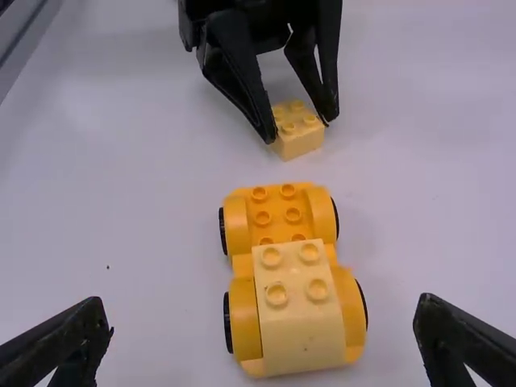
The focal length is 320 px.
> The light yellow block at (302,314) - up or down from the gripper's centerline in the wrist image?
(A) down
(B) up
A
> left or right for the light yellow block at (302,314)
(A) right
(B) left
A
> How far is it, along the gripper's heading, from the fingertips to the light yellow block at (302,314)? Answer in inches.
0.7 in
